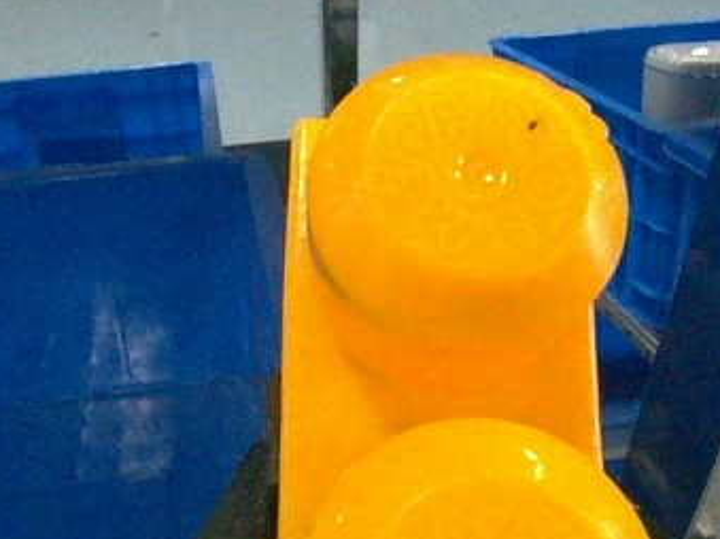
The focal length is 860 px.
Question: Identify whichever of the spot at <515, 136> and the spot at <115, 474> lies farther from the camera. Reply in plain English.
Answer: I think the spot at <115, 474>.

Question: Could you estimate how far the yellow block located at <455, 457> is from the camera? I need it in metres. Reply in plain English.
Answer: Close to 0.067 m.

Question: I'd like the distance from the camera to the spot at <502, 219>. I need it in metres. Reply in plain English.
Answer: The spot at <502, 219> sits about 0.066 m away.

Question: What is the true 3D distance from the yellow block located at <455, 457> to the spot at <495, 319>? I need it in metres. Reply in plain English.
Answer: Straight line: 0.011 m.

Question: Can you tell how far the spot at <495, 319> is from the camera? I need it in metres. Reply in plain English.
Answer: 0.068 m, roughly.

